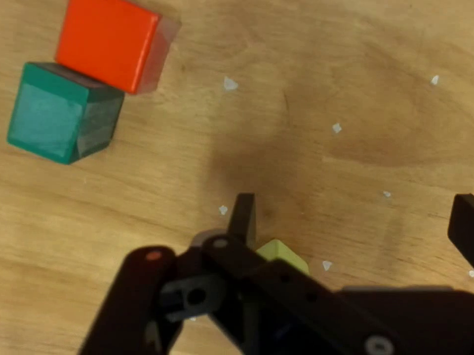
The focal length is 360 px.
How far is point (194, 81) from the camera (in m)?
0.197
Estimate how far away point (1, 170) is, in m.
0.206
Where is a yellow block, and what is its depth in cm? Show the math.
Position in the image: (275, 250)
Endpoints: (262, 246), (306, 262)
Size in pixels = sqrt((306 - 262)^2 + (262 - 246)^2) = 47 px
Physical size ≈ 2.9 cm
Depth = focal length * physical size / size in pixels = 360 * 2.9 / 47 = 22.2 cm
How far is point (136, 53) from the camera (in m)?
0.167
